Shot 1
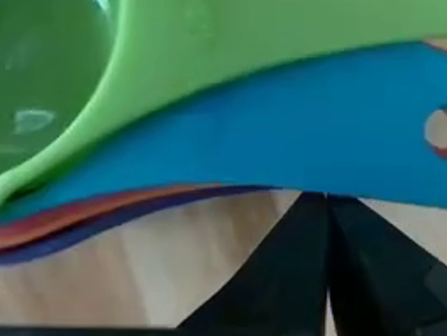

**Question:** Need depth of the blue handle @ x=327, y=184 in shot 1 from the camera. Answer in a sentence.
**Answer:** The blue handle @ x=327, y=184 in shot 1 is at a depth of 9.8cm.

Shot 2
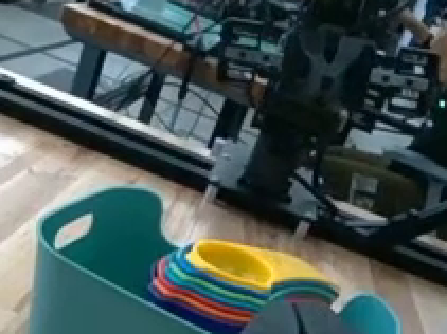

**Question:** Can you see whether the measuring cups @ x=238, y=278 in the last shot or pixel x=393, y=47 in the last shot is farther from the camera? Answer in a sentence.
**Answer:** Comparing how far the measuring cups @ x=238, y=278 in the last shot and pixel x=393, y=47 in the last shot are from the camera, the farther is pixel x=393, y=47 in the last shot.

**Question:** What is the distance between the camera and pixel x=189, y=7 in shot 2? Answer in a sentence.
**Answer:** As far as I can tell, pixel x=189, y=7 in shot 2 is 211.4cm from the camera.

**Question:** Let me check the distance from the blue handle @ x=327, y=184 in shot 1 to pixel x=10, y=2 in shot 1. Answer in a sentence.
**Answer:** In the real scene, the blue handle @ x=327, y=184 in shot 1 and pixel x=10, y=2 in shot 1 are separated by 7.6cm, point to point.

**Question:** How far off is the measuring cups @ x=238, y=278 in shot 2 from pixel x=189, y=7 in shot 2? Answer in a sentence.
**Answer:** The vector from pixel x=189, y=7 in shot 2 to the measuring cups @ x=238, y=278 in shot 2 has a length of 179.7cm.

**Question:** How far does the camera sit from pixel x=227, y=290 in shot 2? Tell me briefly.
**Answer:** Pixel x=227, y=290 in shot 2 sits 39.4cm from the camera.

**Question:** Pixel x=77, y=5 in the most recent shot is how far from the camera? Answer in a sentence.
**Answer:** The depth at pixel x=77, y=5 in the most recent shot is 187.0cm.

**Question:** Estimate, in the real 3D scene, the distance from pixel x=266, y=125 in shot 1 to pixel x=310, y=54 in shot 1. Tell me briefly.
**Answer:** Pixel x=266, y=125 in shot 1 and pixel x=310, y=54 in shot 1 are 1.4cm apart.

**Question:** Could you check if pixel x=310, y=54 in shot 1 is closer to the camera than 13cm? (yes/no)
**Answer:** Yes.

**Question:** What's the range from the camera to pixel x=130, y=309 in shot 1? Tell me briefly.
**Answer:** Pixel x=130, y=309 in shot 1 sits 16.2cm from the camera.

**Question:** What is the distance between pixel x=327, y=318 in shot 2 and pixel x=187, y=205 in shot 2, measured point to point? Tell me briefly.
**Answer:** Straight-line distance, pixel x=327, y=318 in shot 2 to pixel x=187, y=205 in shot 2: 62.2cm.

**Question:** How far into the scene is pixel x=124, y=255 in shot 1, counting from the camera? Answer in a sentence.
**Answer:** Relative to the camera, pixel x=124, y=255 in shot 1 sits at a depth of 16.3cm.

